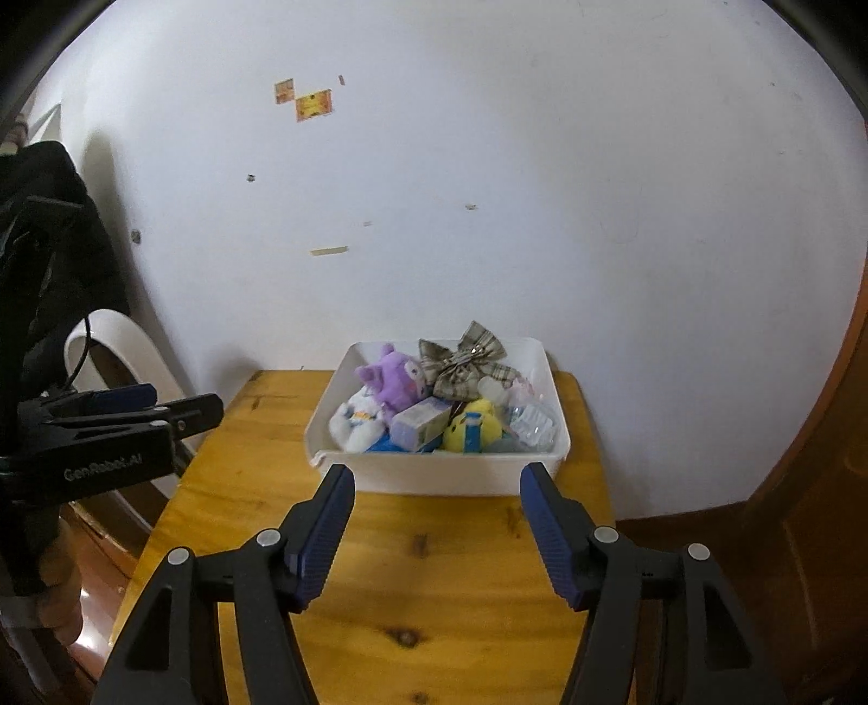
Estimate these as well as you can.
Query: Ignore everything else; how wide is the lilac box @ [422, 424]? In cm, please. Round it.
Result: Best guess: 5 cm.
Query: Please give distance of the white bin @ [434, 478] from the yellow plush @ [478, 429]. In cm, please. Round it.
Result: Straight line: 8 cm.
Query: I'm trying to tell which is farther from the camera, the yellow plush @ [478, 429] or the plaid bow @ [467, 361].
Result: The plaid bow, by depth.
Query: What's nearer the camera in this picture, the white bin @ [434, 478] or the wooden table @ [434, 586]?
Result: The closer one is the wooden table.
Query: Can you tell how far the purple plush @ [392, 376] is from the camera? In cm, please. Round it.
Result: Around 45 cm.
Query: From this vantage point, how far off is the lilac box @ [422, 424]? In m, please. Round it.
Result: That's 0.40 m.
